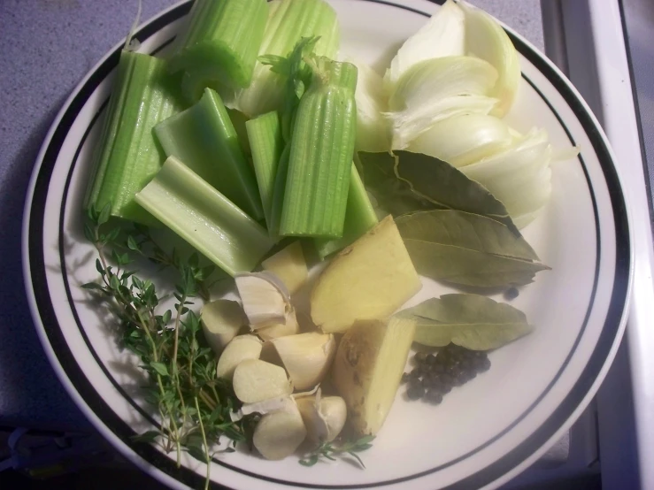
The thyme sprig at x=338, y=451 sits 31.8 centimetres from the camera.
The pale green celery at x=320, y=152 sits 34.2 centimetres from the camera.
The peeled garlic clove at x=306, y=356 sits 32.4 centimetres from the camera.
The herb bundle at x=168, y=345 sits 32.1 centimetres from the camera.
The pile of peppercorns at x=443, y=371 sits 33.9 centimetres from the camera.
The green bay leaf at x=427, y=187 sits 35.5 centimetres from the camera.
